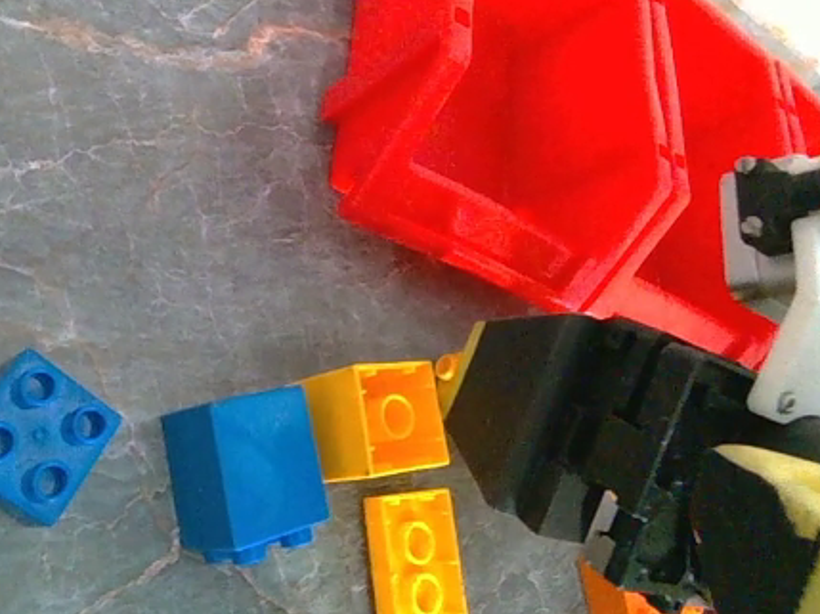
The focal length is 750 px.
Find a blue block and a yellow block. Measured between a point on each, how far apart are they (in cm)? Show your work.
Blue block: at (241, 452), depth ≈ 20.2 cm
Yellow block: at (379, 427), depth ≈ 22.0 cm
Difference in the image plane ≈ 3.9 cm
Depth difference = 22.0 - 20.2 = 1.8 cm
Straight-line distance = sqrt(difference in the image plane^2 + depth difference^2) = sqrt(3.9^2 + 1.8^2) = 4.3 cm
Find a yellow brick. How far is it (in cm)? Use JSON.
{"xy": [411, 528], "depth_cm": 24.9}
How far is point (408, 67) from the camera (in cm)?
25.9
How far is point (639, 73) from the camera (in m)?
0.318
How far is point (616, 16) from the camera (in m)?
0.344
